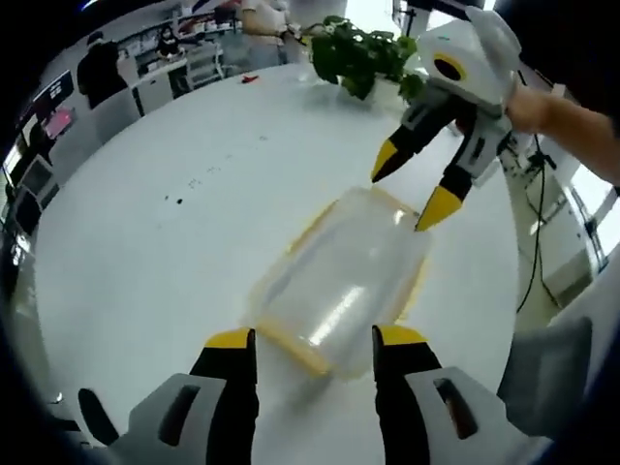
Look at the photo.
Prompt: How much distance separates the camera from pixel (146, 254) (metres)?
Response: That's 0.21 m.

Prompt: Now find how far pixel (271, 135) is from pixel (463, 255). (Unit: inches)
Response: roughly 17 in

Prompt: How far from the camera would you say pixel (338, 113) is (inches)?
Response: 19 in or so.

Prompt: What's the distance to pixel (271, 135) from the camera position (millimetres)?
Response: Roughly 383 mm.

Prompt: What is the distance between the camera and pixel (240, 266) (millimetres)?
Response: Approximately 227 mm.

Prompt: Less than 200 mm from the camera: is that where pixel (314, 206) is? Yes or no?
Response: No

